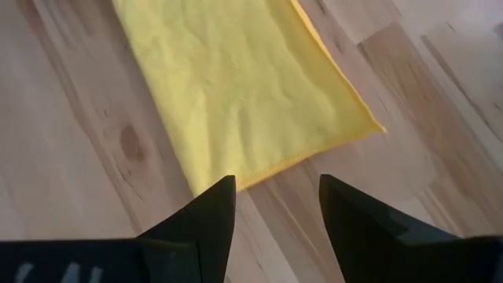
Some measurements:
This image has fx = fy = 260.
Which way should you move, and how far in each direction, so you point directly at the yellow towel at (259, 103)?
Left 0.7 cm, up 1.4 cm
How far forward along the approach axis does the yellow towel sit relative to the gripper's fingertips?
10.5 cm
